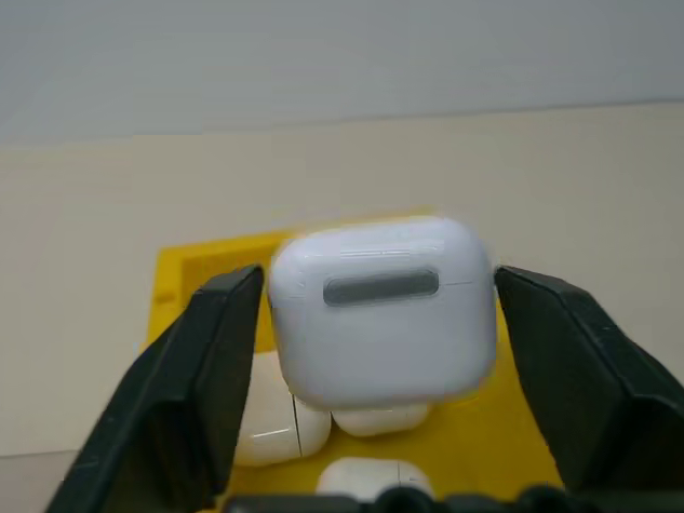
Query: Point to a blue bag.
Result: Can't see any blue bag
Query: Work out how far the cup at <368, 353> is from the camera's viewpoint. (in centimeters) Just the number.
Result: No cup visible
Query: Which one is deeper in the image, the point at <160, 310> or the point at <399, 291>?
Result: point at <160, 310>
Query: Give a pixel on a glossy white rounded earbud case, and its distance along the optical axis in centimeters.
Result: <383, 322>, 9.0 cm
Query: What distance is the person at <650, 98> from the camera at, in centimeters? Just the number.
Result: No person in this image
